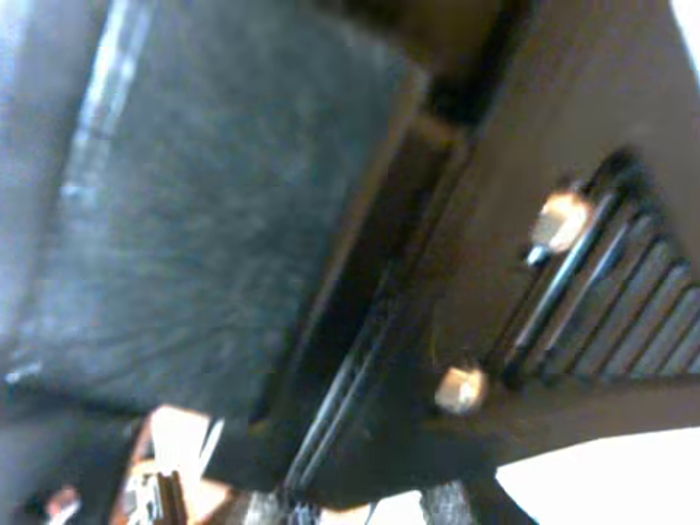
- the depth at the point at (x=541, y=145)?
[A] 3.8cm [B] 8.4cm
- A
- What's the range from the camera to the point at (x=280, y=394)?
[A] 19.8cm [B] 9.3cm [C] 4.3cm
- C
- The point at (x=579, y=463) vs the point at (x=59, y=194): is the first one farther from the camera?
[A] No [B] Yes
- B
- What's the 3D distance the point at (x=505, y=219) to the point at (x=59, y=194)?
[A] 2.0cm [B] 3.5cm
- B
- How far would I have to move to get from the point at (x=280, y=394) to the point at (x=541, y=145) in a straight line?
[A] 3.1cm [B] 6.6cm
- A
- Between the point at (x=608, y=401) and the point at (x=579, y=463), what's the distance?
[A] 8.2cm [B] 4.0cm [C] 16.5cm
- A
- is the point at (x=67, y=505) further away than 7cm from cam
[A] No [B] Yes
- A
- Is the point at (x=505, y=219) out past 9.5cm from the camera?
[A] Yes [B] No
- B
